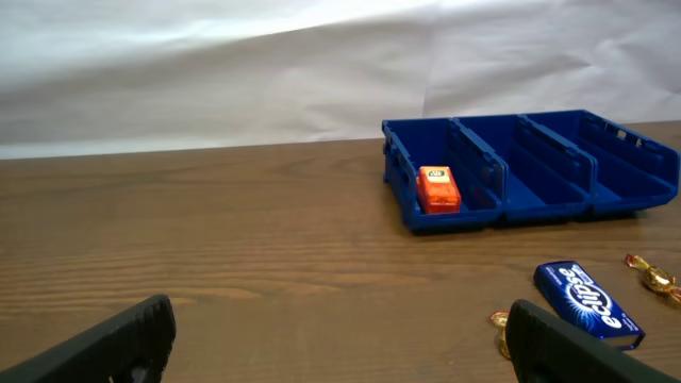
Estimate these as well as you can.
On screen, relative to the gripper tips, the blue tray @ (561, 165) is higher.
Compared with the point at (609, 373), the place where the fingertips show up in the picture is higher.
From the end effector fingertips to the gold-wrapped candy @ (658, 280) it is 0.364 m.
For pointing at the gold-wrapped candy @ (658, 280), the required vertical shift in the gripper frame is down.
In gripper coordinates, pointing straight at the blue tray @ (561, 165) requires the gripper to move down.
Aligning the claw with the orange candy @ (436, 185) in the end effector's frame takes 0.099 m to the right and 0.093 m down.
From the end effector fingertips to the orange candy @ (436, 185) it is 0.319 m.
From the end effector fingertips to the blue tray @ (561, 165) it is 0.410 m.
